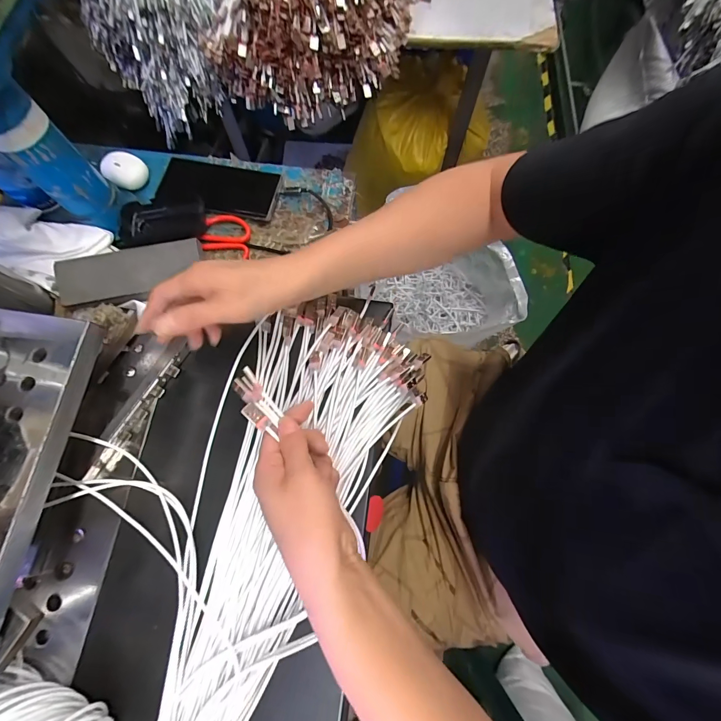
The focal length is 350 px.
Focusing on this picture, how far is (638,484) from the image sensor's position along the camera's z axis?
0.227 m

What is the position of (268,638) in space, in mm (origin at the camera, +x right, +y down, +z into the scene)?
(-83, 250, 315)

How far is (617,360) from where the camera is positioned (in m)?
0.240

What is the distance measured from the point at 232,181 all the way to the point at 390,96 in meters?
0.591

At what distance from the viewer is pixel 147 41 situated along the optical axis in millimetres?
554

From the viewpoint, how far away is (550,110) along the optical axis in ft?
5.151

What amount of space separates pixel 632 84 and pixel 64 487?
1789mm

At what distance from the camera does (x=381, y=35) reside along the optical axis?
580 mm

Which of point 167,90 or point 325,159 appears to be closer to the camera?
point 167,90

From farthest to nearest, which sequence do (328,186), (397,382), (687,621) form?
(328,186) → (397,382) → (687,621)

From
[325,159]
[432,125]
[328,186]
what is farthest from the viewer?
[325,159]

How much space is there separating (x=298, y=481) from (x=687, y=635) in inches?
9.63

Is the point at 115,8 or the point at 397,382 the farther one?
the point at 115,8

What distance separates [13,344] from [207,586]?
27.1 centimetres

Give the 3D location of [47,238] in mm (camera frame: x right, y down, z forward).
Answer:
(-359, -140, 401)

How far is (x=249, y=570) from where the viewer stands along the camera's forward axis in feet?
1.131

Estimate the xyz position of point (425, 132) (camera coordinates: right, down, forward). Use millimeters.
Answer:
(165, -573, 879)

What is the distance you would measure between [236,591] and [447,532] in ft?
0.958

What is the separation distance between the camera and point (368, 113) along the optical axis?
923 millimetres

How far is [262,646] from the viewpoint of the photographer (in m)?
0.311

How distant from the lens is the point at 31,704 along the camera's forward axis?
0.908ft

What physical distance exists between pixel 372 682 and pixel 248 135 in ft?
5.579

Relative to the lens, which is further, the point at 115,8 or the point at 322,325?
the point at 115,8
